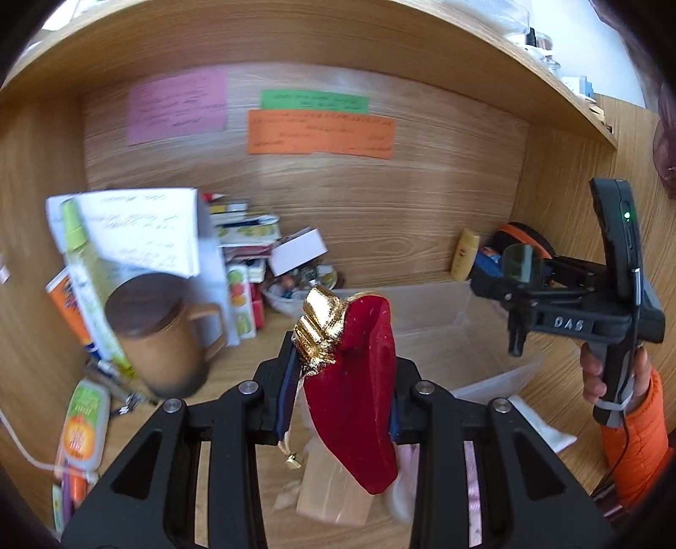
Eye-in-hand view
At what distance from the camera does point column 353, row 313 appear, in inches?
4.3 inches
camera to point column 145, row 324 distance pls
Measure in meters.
0.167 meters
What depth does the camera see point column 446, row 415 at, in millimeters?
63 millimeters
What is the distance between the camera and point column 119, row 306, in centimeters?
17.5 centimeters
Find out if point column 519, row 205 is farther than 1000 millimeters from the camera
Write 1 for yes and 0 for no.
0
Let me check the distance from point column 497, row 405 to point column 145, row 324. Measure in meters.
0.233 meters
